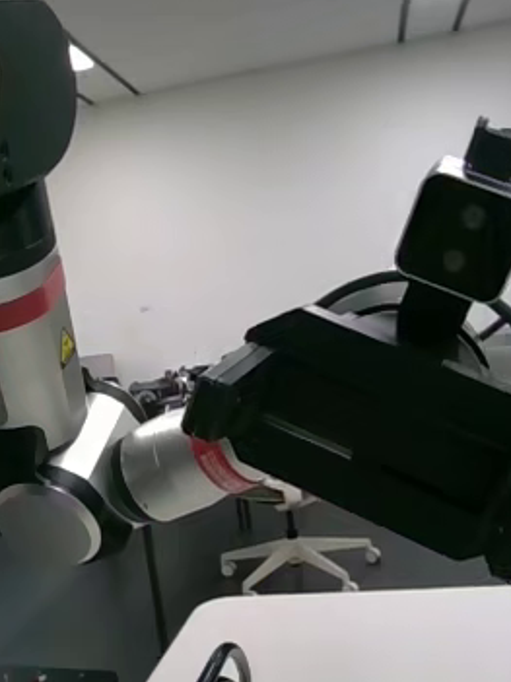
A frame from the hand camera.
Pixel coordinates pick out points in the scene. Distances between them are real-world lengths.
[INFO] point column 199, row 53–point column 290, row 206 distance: 1.1 m.
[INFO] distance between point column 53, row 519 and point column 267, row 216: 4.6 m.
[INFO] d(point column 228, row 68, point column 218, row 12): 0.8 m.
